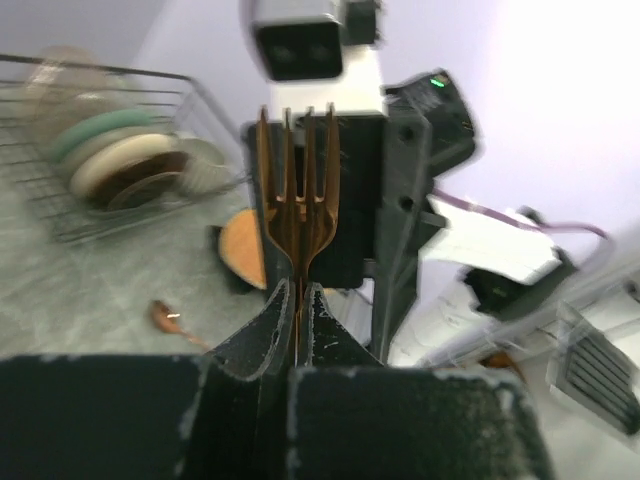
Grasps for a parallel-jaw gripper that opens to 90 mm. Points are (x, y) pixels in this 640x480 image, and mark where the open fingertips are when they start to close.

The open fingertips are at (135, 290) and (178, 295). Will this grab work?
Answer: No

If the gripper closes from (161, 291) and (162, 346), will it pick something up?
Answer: Yes

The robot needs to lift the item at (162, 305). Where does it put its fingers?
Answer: [[144, 301], [178, 334]]

